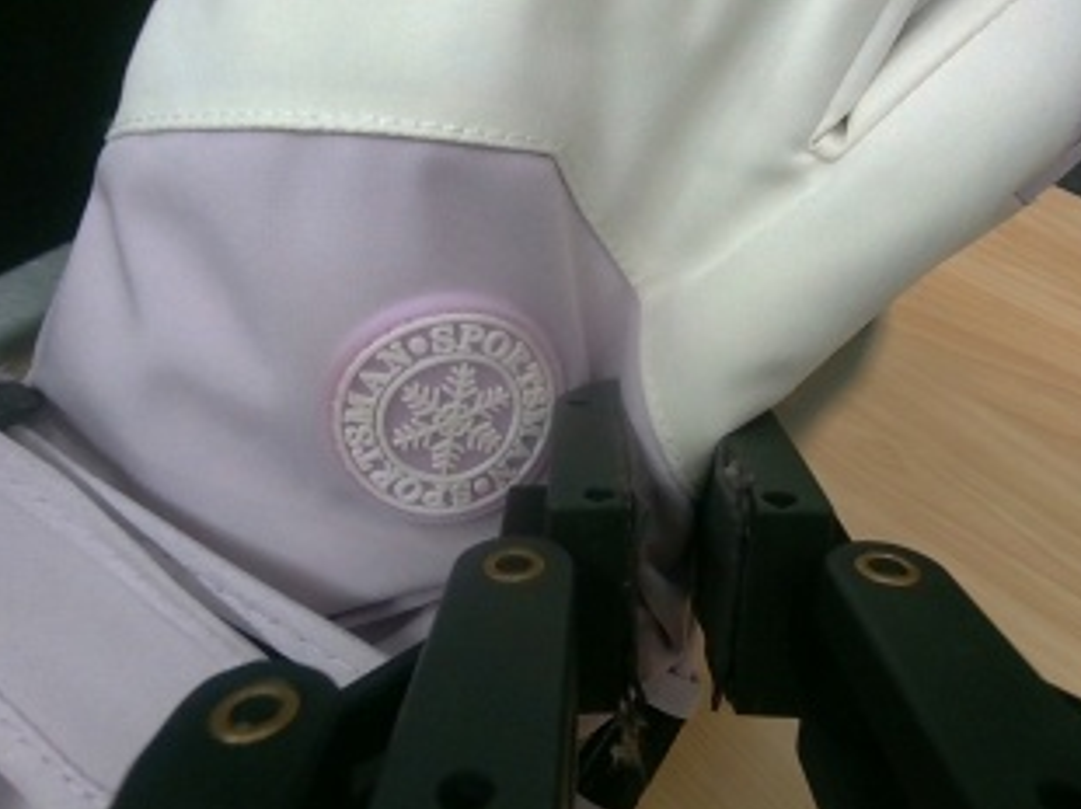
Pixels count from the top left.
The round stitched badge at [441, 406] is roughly 1.0 inches across.
